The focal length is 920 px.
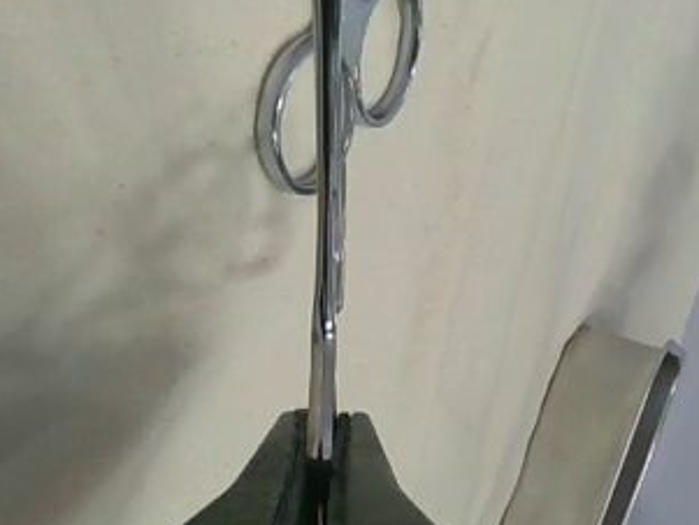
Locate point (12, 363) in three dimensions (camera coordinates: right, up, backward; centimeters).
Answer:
(-4.7, -1.4, -12.6)

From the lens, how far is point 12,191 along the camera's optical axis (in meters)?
0.118

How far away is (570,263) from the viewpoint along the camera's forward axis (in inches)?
15.42

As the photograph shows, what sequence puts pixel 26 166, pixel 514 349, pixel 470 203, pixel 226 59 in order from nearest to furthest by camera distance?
1. pixel 26 166
2. pixel 226 59
3. pixel 470 203
4. pixel 514 349

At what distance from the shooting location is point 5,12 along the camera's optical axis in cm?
11.0

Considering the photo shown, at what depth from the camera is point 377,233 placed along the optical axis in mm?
215

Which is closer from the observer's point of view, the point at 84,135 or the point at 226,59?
the point at 84,135

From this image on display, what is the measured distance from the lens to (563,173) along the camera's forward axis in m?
0.338

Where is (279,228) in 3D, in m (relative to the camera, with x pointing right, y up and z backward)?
(-0.013, 0.006, -0.177)

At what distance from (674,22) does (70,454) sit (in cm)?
37.0

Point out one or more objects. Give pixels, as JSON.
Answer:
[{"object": "ring-handled instrument", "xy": [328, 152]}]

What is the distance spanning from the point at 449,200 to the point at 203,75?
0.379ft

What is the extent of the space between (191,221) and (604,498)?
0.323 metres

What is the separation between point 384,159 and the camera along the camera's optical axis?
0.207 m

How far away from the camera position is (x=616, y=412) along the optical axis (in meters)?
0.421

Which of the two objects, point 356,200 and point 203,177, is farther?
point 356,200

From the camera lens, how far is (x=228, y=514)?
96 millimetres

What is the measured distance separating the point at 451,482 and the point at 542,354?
0.089m
